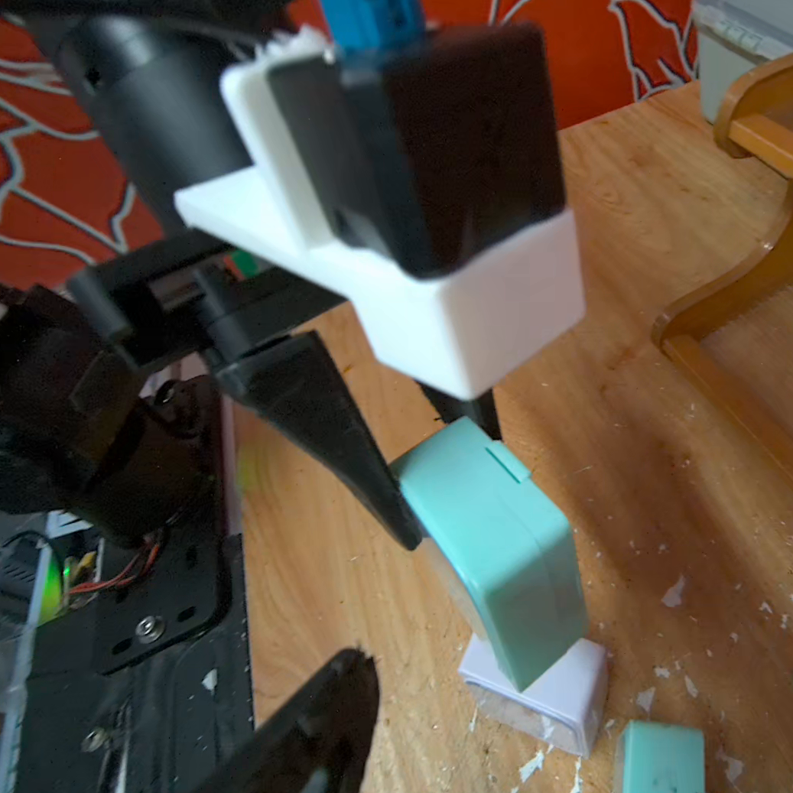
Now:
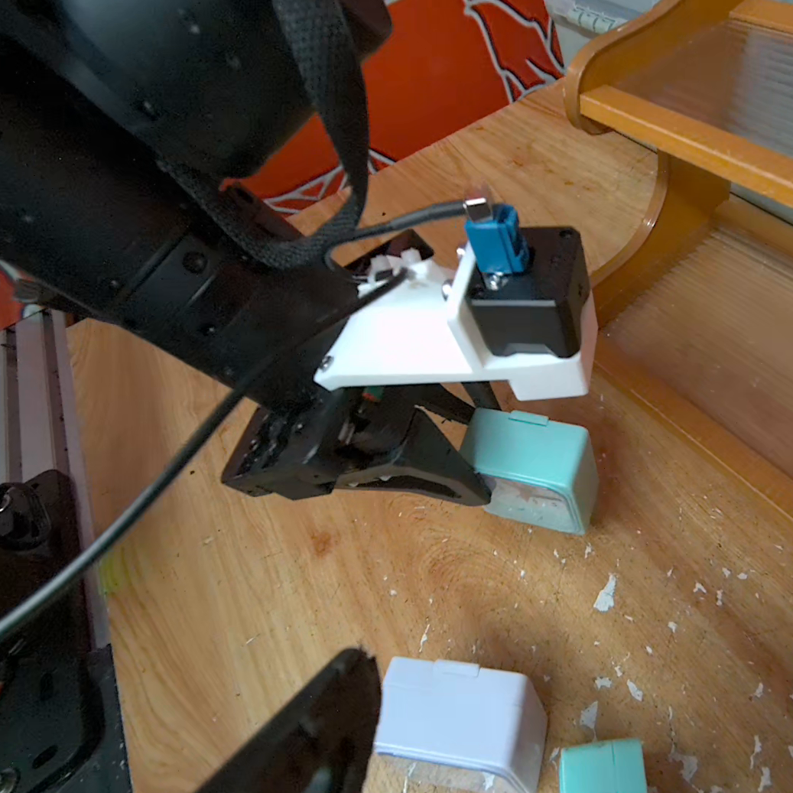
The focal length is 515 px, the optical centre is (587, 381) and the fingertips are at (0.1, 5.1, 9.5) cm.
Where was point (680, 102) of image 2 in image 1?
out of view
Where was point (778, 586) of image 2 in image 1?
out of view
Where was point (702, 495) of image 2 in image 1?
[780, 520]
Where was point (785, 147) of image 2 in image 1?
out of view
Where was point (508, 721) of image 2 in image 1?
[586, 679]
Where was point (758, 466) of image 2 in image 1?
out of view
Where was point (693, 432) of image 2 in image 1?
[780, 457]
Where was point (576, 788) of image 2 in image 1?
[640, 757]
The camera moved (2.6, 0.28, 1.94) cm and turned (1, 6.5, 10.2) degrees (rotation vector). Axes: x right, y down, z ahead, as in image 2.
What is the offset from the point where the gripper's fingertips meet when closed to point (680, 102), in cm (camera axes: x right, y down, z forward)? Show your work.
In image 1: out of view, so can't triangulate
Estimated depth ≈ 26.6 cm
Right of the camera ≈ 4.8 cm
Down from the camera ≈ -13.5 cm
From the fingertips = (right, down, depth) - fingertips = (4.8, -13.5, 26.6) - (0.1, 5.1, 9.5) = (4.7, -18.6, 17.1) cm
Would the fingertips close on that exact spot? no
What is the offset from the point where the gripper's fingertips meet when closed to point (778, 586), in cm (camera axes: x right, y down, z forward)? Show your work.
In image 1: out of view, so can't triangulate
Estimated depth ≈ 27.0 cm
Right of the camera ≈ 10.0 cm
Down from the camera ≈ 10.0 cm
From the fingertips = (right, down, depth) - fingertips = (10.0, 10.0, 27.0) - (0.1, 5.1, 9.5) = (9.9, 4.9, 17.5) cm
Would the fingertips close on that exact spot? no
